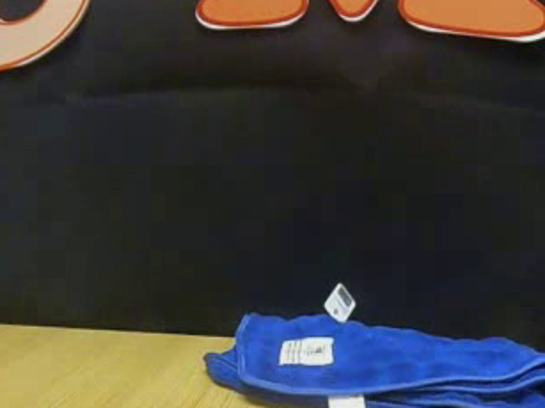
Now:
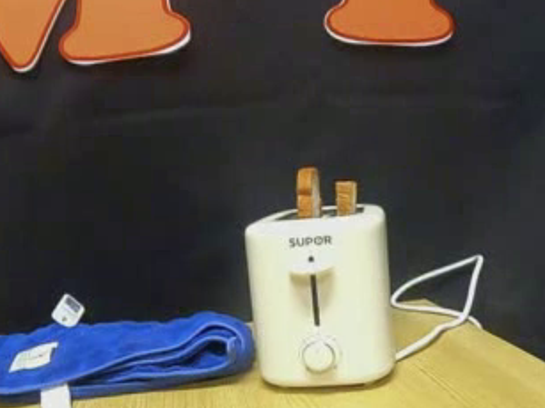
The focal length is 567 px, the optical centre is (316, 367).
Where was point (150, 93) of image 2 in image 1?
[482, 81]
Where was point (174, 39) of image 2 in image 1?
[534, 29]
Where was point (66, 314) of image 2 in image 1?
[338, 307]
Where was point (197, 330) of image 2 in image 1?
[528, 365]
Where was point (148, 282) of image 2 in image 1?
[448, 292]
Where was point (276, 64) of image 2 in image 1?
out of view
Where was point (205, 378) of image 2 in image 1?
out of view
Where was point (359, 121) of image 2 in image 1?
out of view
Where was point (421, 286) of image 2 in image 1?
out of view
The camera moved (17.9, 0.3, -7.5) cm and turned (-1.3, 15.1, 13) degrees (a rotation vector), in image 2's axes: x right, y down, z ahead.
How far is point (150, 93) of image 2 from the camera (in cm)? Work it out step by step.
Same point in image 1: (482, 81)
Lens distortion: too large to triangulate
Depth by eye ≈ 60.9 cm
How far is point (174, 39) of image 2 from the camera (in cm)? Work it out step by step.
Same point in image 1: (534, 29)
Lens distortion: too large to triangulate
Depth by eye ≈ 58.2 cm
